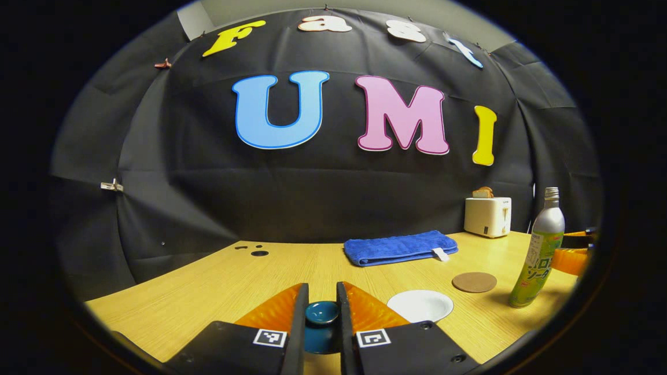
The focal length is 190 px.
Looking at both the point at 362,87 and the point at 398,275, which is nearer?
the point at 398,275

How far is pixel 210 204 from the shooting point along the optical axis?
572mm

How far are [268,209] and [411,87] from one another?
0.744 metres

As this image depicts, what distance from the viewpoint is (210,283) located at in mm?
266

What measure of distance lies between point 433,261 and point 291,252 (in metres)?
0.429

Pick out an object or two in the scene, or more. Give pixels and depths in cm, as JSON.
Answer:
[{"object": "teacup lid", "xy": [323, 312], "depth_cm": 9.8}]

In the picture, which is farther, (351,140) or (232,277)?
(351,140)

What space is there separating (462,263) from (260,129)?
745 millimetres

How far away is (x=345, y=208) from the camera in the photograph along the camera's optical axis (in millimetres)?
637

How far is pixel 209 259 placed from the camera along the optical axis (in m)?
0.402

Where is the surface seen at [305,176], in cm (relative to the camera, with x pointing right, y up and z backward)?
(-9.1, 4.0, -60.1)

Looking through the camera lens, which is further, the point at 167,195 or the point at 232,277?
the point at 167,195

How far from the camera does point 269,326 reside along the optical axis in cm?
6.5

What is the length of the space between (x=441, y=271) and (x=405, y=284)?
0.363 feet

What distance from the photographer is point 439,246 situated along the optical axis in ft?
1.542

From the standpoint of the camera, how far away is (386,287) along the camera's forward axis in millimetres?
303

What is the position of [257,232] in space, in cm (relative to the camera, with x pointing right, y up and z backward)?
(-28.2, -18.9, -62.5)

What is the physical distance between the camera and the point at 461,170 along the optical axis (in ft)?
2.132
